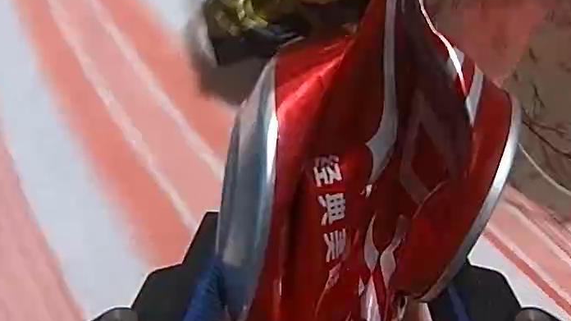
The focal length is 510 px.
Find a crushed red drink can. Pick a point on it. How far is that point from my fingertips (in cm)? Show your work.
Where the fingertips would meet: at (324, 225), depth: about 13.1 cm
Crushed red drink can: at (371, 151), depth: about 9.9 cm
Ahead = object depth - fingertip depth = 9.9 - 13.1 = -3.2 cm
Right of the fingertips: about 0.9 cm
Down from the fingertips: about -2.3 cm
Total distance = sqrt(ahead^2 + right^2 + down^2) = sqrt((-3.2)^2 + 0.9^2 + (-2.3)^2) = 4.0 cm
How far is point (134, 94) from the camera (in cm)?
18.2
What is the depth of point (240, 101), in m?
0.178
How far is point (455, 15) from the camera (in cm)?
14.0
